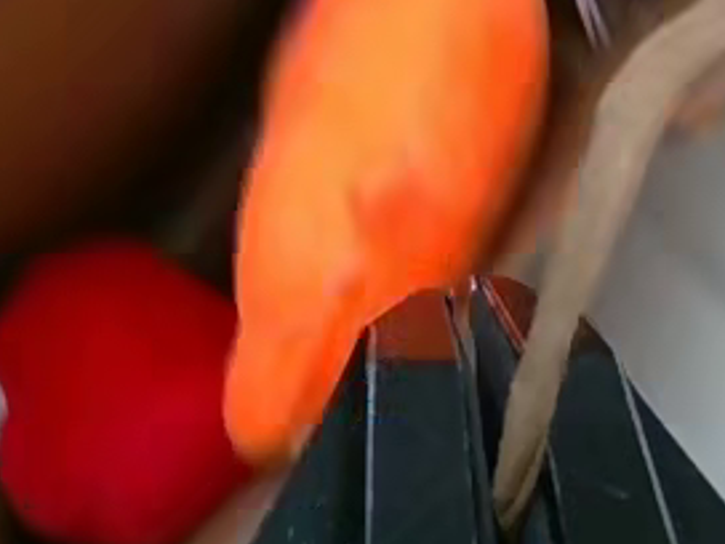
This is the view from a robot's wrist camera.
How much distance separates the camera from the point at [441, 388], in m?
Approx. 0.072 meters.

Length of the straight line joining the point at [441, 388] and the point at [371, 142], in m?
Approx. 0.110 meters.

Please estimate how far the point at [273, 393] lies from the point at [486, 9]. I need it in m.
Approx. 0.076 meters.

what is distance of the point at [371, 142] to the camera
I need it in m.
Approx. 0.178 meters.

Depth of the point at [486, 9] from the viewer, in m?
Approx. 0.182 meters.

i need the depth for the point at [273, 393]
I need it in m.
Approx. 0.179 meters.

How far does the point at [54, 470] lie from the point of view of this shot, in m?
Approx. 0.194 meters.

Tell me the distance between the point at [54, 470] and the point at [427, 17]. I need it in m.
Approx. 0.105 meters.

